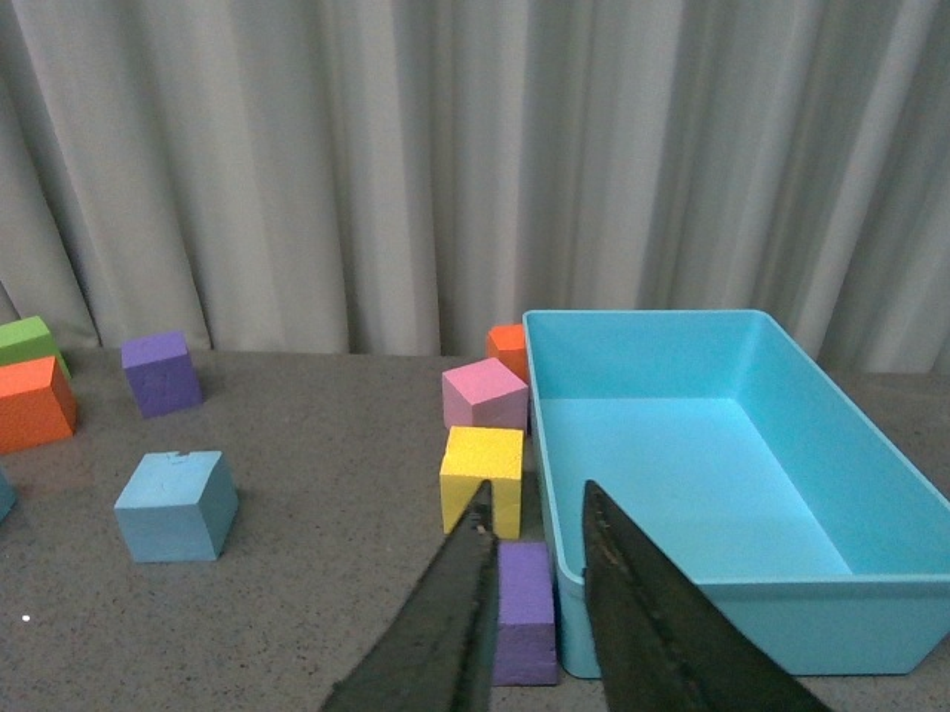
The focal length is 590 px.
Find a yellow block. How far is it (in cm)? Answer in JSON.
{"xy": [480, 453], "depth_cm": 45.1}
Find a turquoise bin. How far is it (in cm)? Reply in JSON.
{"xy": [731, 448], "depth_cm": 55.4}
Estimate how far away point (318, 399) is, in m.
0.63
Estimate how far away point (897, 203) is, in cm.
63.6
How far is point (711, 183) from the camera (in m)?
0.66
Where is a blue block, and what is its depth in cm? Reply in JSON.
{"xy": [175, 508], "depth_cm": 41.2}
